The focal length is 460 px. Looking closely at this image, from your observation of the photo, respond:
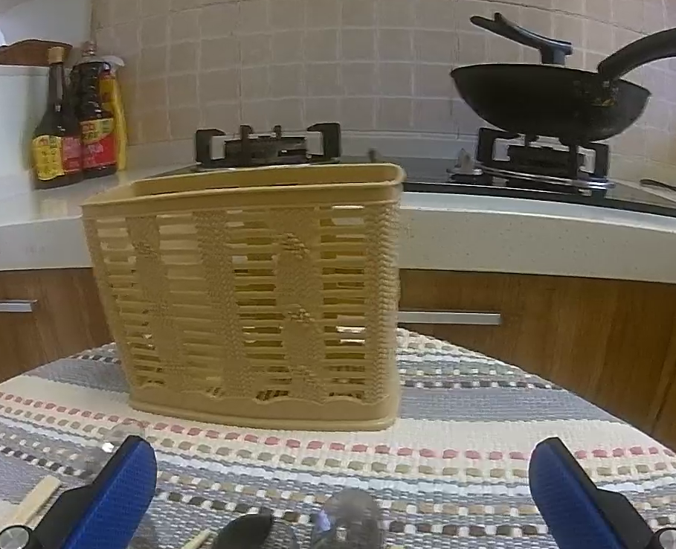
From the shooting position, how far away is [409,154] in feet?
3.016

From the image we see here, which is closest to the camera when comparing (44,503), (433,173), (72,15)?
(44,503)

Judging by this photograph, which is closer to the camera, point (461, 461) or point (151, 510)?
point (151, 510)

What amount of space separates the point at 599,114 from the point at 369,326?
48.5 cm

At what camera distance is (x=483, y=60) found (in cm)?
84.2

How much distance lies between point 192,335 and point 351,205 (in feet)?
0.391

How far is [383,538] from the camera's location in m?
0.186

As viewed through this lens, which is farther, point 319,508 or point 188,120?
point 188,120

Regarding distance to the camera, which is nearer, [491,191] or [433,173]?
[491,191]

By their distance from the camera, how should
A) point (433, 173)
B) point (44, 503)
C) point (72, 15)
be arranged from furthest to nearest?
point (72, 15) > point (433, 173) > point (44, 503)

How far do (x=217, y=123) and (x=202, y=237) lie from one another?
31.00 inches

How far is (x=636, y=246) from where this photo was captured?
13.44 inches

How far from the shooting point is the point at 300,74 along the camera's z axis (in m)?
0.886

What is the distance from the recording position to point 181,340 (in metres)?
0.259

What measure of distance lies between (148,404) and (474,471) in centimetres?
21.5

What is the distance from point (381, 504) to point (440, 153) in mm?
817

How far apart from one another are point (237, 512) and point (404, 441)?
0.105 metres

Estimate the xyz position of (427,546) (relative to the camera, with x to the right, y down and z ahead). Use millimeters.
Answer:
(41, 124, 180)

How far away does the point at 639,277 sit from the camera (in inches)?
13.78

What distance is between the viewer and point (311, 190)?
0.706ft

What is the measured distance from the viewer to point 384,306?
0.784 ft

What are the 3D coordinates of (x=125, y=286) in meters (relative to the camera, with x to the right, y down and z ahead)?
(-0.127, 0.005, 0.254)

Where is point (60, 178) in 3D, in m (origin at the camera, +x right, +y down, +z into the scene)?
(-0.511, -0.189, 0.725)
